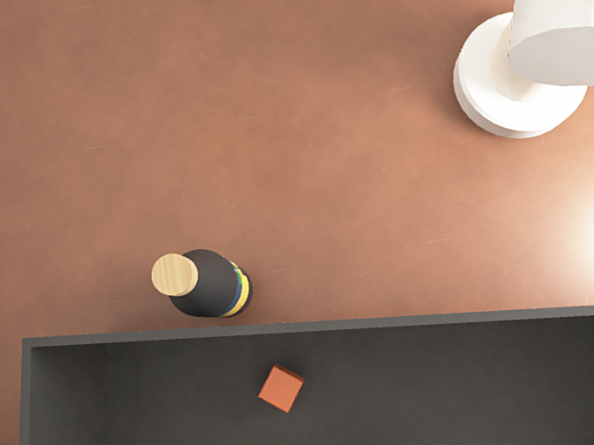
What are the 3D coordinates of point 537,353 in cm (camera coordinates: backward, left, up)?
(-60.6, -25.7, -14.1)

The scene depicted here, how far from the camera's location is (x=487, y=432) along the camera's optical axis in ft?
1.951

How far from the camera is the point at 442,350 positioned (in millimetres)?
611

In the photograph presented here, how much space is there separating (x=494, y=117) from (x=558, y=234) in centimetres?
14.9

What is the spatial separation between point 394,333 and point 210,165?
0.284m

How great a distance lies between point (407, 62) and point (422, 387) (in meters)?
0.373

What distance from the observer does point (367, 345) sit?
61.6 cm

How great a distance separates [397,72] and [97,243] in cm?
40.4

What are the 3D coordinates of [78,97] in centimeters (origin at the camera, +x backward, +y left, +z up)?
(-68.5, 26.5, 15.2)

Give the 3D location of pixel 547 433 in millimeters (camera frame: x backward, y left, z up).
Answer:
(-592, -261, -220)

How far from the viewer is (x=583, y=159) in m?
0.642

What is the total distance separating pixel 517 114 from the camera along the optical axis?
61.9 cm

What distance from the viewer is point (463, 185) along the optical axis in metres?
0.644

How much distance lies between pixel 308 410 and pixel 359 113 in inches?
13.40

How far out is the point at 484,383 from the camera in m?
0.603

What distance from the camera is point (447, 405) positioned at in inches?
23.67

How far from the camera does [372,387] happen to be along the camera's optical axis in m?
0.608
